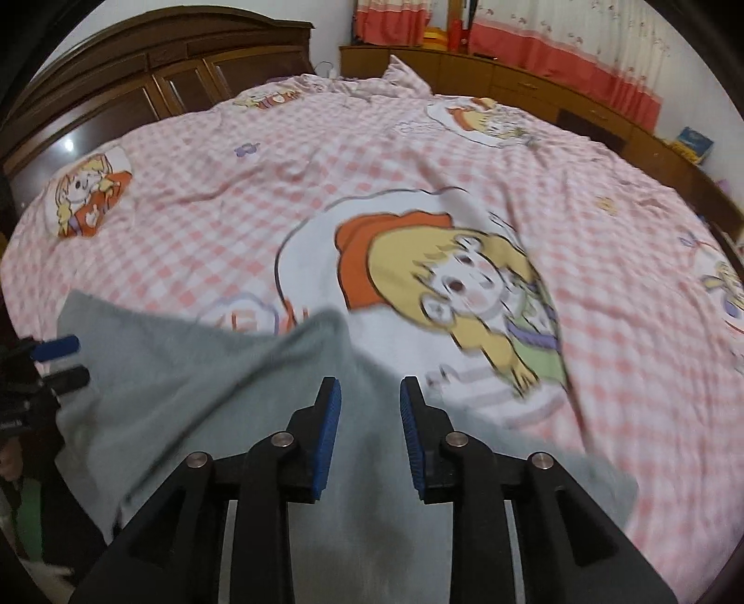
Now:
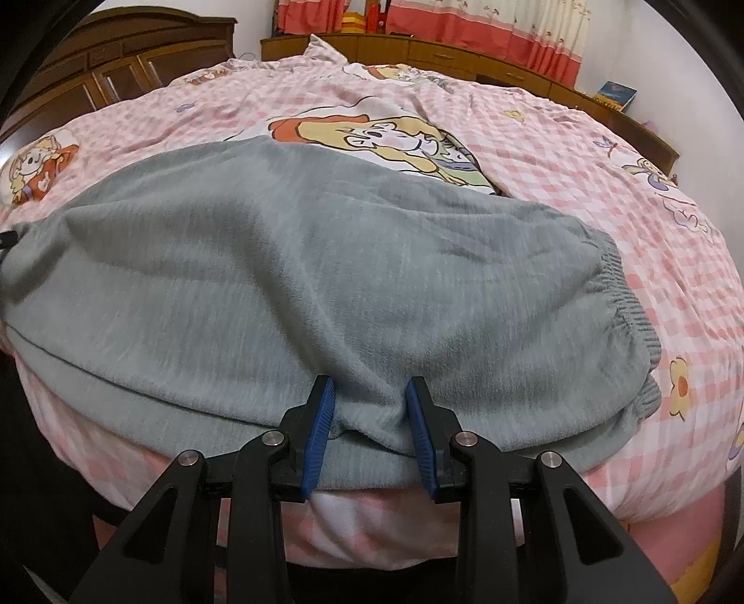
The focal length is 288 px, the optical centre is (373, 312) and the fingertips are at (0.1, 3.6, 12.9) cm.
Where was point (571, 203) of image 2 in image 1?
[636, 395]
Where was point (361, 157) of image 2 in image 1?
[436, 353]
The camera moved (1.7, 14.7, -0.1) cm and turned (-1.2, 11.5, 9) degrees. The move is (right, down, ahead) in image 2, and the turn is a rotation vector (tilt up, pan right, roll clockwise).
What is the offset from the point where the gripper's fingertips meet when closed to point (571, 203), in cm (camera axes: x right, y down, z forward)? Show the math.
In image 1: (636, 395)
Lens distortion: too large to triangulate
Depth ~ 22.7 cm
Right of the camera ~ 20.3 cm
Down from the camera ~ -11.1 cm
Offset = (right, down, depth) - fingertips = (20.3, -11.1, 22.7) - (0.1, 3.6, 12.9) = (20.2, -14.7, 9.8) cm
Between the fingers? no
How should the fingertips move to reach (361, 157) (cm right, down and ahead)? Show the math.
In image 1: (436, 353)
Lens distortion: too large to triangulate
Depth ~ 21.6 cm
Right of the camera ~ -1.0 cm
Down from the camera ~ -13.0 cm
Offset = (right, down, depth) - fingertips = (-1.0, -13.0, 21.6) - (0.1, 3.6, 12.9) = (-1.1, -16.6, 8.7) cm
Between the fingers? no
